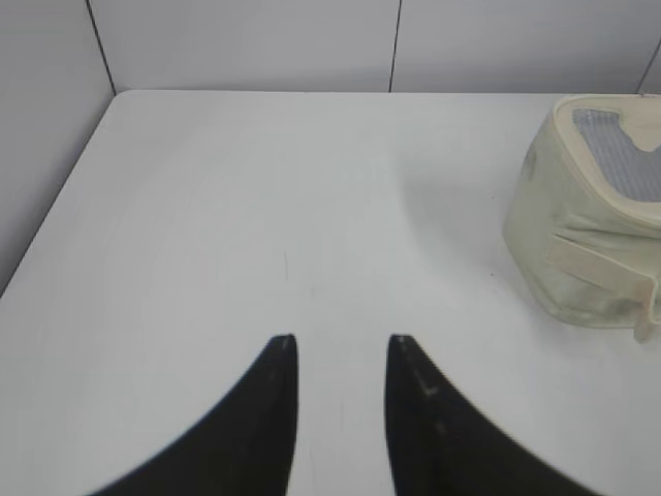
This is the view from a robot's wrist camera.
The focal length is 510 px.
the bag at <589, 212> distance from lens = 37.1cm
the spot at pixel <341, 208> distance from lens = 54.2cm
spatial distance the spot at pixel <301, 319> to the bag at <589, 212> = 24.0cm
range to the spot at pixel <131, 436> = 36.2cm
